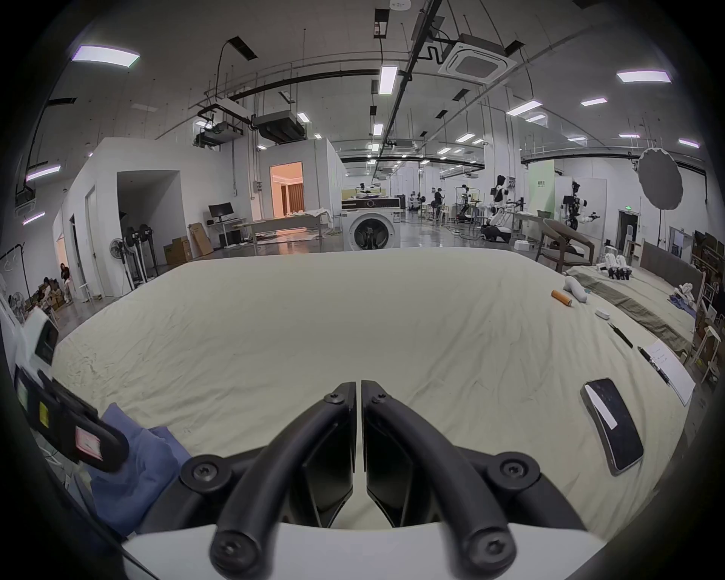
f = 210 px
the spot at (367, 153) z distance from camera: 7513 mm
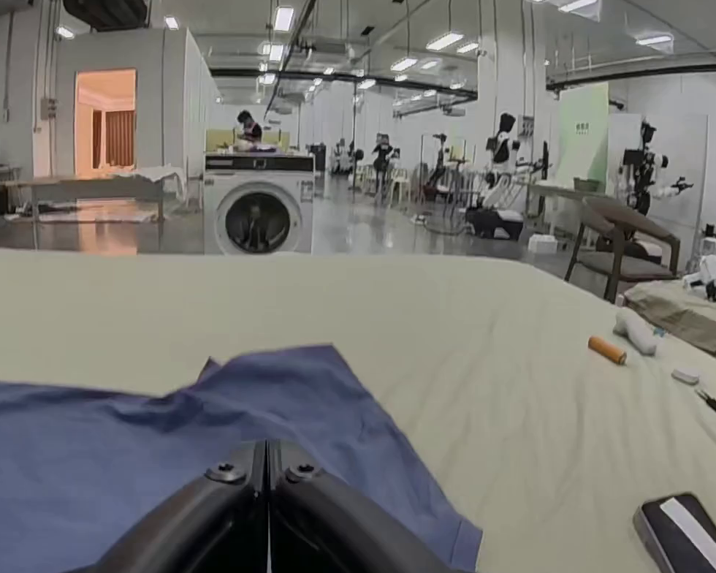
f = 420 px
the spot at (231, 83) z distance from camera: 7353 mm
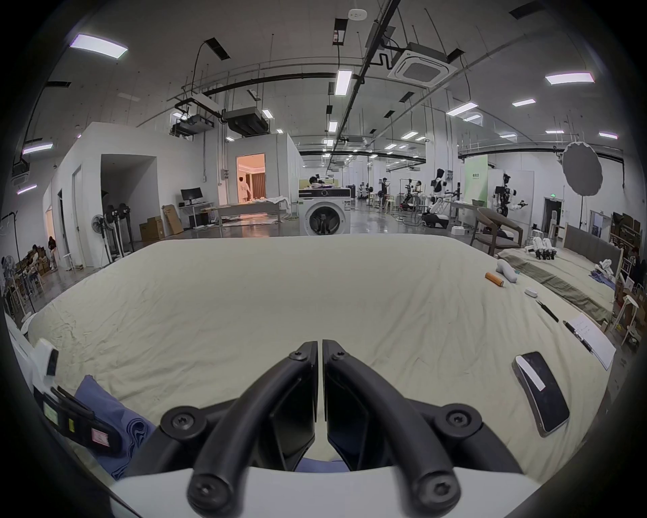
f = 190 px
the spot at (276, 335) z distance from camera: 323 mm
